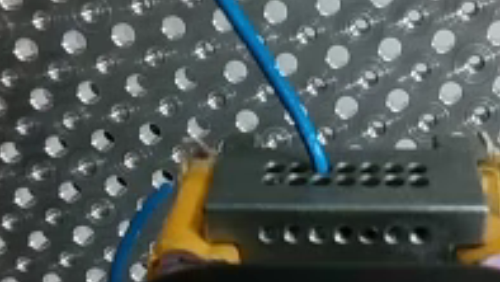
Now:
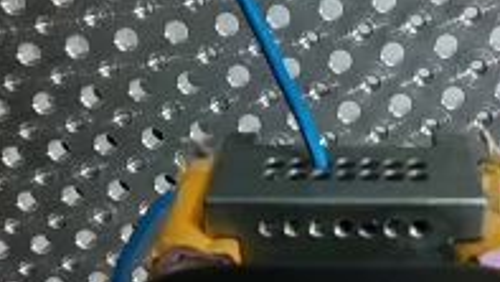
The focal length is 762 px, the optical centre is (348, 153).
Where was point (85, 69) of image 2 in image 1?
[82, 65]
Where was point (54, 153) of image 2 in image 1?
[51, 149]
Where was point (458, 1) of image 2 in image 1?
out of view
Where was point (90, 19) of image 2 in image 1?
[87, 14]
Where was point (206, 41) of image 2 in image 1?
[204, 37]
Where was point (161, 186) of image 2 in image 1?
[158, 182]
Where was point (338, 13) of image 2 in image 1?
[336, 8]
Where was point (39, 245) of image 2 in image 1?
[36, 241]
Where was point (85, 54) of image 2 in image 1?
[82, 49]
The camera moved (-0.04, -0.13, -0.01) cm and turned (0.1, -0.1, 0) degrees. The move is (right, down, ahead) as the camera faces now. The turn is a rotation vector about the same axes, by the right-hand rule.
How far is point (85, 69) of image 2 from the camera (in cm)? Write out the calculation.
Same point in image 1: (82, 65)
Lens distortion: small
Without the rotation = (82, 65) rotated by (-0.1, 0.1, 0) degrees = (84, 66)
Disparity in y = 66 - 69 = -3 px, too small to triangulate
Estimated depth ≈ 32.9 cm
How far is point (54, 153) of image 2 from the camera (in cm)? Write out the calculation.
Same point in image 1: (51, 149)
Lens distortion: small
Without the rotation = (51, 149) rotated by (-0.1, 0.1, 0) degrees = (53, 150)
Disparity in y = 150 - 153 = -3 px, too small to triangulate
Estimated depth ≈ 34.4 cm
